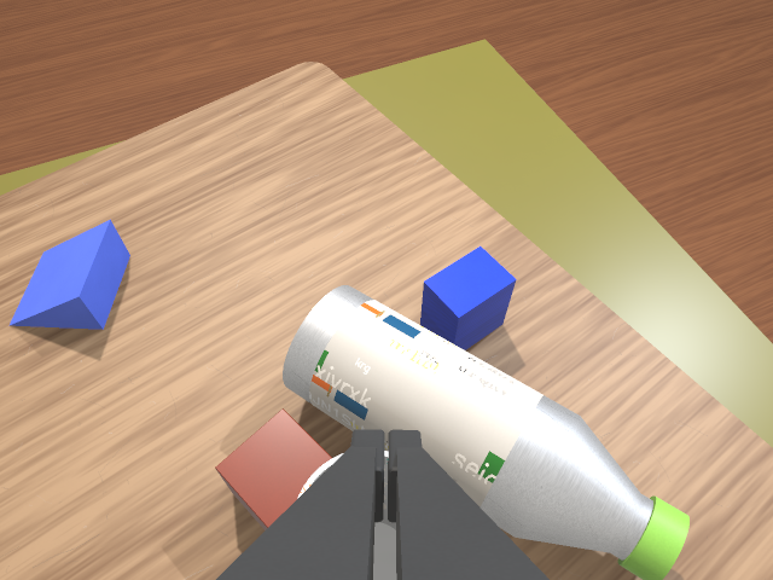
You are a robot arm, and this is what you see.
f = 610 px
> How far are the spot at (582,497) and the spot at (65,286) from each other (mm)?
Approximately 263 millimeters
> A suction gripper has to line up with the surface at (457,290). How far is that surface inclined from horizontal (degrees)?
Approximately 0°
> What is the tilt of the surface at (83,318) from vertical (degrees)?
Approximately 0°
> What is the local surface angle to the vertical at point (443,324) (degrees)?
Approximately 0°
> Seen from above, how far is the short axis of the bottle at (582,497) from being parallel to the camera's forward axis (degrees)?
Approximately 34°
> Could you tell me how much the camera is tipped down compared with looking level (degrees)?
Approximately 55°
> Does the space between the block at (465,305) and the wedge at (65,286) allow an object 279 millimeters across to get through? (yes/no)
No
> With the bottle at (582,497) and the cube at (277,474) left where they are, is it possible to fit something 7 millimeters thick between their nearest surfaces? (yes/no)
Yes
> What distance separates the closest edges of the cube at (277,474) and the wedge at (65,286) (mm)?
Approximately 118 millimeters
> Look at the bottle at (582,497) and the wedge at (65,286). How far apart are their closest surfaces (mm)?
Approximately 112 millimeters
